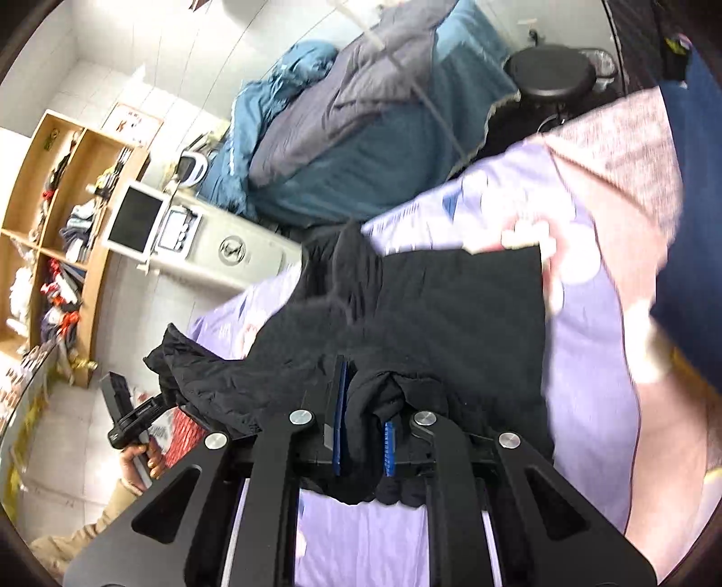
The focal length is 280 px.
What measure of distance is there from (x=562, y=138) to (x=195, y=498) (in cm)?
39.9

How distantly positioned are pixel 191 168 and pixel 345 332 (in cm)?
194.2

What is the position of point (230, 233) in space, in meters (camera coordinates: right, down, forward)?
(-0.617, -0.293, 1.190)

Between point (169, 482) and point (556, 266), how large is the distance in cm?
29.7

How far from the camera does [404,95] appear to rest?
1.675 feet

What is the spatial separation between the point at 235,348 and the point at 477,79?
97.3 centimetres

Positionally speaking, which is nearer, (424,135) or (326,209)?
(424,135)

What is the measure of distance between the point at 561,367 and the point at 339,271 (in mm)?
283

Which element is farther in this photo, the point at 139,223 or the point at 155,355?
the point at 139,223

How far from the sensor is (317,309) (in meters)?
0.359

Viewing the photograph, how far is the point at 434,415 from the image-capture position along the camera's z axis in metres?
0.082

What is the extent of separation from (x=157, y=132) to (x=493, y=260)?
2.645 meters

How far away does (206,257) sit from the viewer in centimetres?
110.9

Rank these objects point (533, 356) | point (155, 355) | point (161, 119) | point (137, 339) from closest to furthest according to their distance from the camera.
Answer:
point (533, 356), point (155, 355), point (137, 339), point (161, 119)

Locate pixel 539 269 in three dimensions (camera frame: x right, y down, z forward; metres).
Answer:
(0.154, -0.022, 0.204)

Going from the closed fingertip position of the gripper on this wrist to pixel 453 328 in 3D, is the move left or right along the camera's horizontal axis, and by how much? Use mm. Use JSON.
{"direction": "right", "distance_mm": 80}

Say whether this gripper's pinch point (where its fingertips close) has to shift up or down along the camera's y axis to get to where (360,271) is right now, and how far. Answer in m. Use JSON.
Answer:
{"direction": "up", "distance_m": 0.067}

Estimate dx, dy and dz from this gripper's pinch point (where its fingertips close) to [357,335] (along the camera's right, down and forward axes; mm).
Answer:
(-5, 9, 179)

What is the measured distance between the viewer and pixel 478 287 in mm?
236

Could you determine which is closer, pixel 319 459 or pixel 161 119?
pixel 319 459

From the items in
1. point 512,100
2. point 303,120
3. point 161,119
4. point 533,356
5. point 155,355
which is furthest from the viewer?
point 161,119

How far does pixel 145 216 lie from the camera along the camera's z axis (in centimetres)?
97.3

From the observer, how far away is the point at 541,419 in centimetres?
16.1

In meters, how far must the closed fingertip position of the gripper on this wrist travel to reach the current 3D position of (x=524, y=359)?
0.138

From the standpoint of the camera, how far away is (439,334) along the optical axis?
0.241 metres

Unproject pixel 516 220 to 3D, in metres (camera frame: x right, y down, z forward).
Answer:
(0.170, -0.082, 0.263)

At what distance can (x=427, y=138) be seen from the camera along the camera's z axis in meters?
0.652
